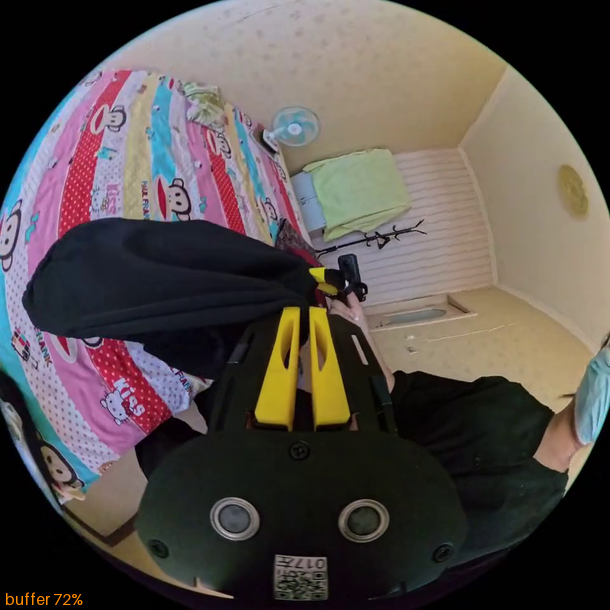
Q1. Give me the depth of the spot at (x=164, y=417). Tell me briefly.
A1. Roughly 0.9 ft from the viewpoint.

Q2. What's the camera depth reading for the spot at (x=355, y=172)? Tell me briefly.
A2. Close to 4.9 ft.

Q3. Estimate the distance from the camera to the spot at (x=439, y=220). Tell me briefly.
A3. It's roughly 5.1 ft from the lens.

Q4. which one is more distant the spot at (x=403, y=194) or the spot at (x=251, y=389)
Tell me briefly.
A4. The spot at (x=403, y=194) sits farther back.

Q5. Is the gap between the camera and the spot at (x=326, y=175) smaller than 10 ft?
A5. Yes

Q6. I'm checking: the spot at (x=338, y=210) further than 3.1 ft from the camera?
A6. Yes

